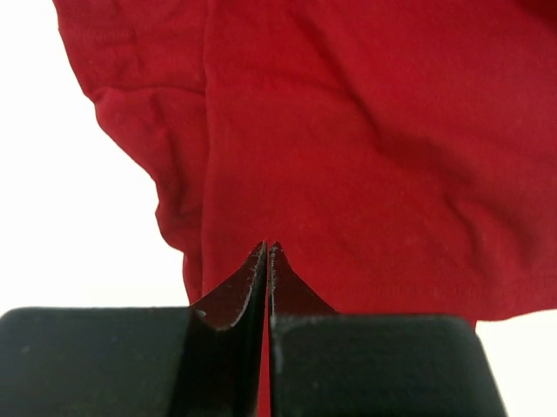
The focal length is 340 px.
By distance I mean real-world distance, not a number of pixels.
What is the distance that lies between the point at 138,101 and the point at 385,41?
162 millimetres

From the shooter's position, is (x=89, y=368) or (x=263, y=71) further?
(x=263, y=71)

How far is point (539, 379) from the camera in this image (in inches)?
9.18

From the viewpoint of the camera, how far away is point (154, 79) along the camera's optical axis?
0.22 m

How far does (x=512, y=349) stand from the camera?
232 millimetres

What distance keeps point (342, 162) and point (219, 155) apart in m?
0.08

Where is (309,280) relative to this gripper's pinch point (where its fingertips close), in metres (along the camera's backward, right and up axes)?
(-0.080, 0.025, -0.022)

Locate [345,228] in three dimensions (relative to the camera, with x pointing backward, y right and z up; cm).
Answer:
(-22.4, 4.1, -1.2)

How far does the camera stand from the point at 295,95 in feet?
0.71

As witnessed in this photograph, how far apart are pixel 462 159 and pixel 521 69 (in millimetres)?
69

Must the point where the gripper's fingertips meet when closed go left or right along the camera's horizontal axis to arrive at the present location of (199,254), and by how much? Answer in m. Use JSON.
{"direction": "left", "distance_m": 0.050}

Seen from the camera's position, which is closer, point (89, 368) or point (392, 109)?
point (89, 368)

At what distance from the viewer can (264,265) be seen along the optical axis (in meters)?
0.12

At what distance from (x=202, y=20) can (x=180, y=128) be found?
0.07 m

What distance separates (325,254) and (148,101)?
152 millimetres

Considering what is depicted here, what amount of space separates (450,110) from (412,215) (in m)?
0.07

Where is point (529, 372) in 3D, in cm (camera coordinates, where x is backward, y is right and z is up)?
(-23.3, 17.0, -11.2)

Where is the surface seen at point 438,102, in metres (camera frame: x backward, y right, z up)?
(-0.212, 0.097, 0.068)

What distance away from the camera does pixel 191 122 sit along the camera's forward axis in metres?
0.22

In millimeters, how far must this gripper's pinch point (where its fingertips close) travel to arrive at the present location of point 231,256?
86

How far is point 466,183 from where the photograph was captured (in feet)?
0.69

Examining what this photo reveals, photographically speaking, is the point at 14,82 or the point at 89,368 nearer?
the point at 89,368

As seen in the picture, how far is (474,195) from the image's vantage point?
210 mm

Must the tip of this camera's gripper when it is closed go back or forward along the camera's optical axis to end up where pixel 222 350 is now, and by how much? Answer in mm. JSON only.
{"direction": "back", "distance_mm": 102}

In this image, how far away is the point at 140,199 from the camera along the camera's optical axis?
0.23m
